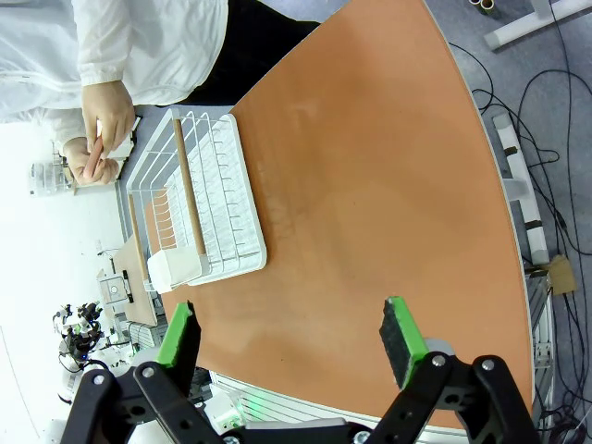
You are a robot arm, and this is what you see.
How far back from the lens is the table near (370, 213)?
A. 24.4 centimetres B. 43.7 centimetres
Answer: B.
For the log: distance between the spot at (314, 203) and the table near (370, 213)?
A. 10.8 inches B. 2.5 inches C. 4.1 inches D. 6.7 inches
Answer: C.
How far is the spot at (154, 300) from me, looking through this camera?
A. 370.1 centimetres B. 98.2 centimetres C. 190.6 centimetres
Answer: C.
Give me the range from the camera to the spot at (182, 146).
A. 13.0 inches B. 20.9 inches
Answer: B.
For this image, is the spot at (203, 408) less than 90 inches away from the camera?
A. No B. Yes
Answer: B.
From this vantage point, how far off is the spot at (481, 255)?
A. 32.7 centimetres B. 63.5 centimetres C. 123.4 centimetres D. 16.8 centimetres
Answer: A.
